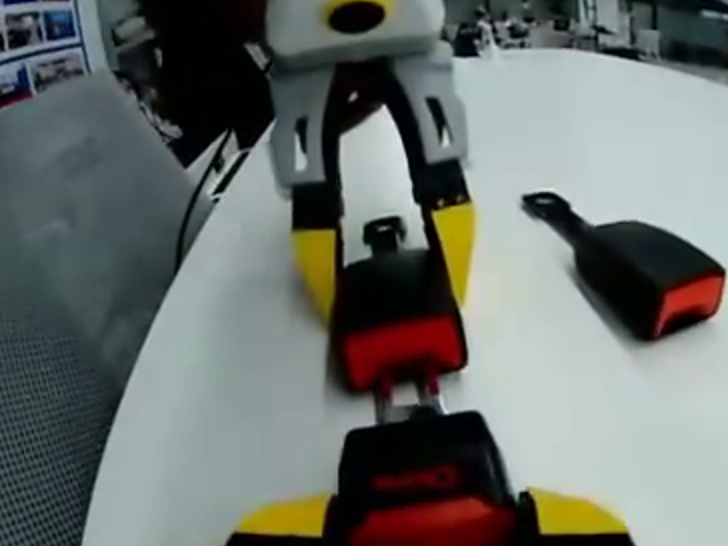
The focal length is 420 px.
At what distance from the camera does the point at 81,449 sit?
176mm

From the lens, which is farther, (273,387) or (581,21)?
(581,21)

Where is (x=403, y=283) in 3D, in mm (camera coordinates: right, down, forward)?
(16, 4, 175)

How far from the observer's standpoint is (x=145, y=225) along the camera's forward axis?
311 mm

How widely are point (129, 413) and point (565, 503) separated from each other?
19.6cm

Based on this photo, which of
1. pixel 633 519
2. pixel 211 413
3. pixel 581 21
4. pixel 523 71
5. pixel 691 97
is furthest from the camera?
pixel 581 21

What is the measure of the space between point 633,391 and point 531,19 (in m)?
6.602

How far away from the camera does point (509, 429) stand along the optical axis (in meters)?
0.135

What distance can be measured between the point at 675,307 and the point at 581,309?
48 mm

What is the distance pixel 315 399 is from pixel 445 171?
117 mm

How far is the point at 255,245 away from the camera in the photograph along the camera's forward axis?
304 mm

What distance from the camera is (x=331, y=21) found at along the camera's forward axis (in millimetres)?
147

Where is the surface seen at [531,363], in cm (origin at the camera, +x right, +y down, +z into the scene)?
(6.7, 3.6, 15.9)

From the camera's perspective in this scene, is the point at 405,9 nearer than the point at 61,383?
Yes

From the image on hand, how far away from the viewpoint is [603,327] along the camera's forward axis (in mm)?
165

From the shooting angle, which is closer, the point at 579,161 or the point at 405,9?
the point at 405,9

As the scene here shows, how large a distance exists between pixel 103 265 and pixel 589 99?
2.214ft

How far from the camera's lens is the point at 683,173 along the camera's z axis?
291 millimetres

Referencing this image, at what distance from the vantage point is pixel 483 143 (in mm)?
412

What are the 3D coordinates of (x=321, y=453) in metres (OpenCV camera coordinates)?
(-0.017, 0.065, 0.144)

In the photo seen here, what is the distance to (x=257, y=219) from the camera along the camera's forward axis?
0.347m

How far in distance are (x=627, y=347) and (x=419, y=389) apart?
0.092 meters

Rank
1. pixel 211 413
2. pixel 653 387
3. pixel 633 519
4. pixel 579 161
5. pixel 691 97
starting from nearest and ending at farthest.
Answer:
pixel 633 519 → pixel 653 387 → pixel 211 413 → pixel 579 161 → pixel 691 97
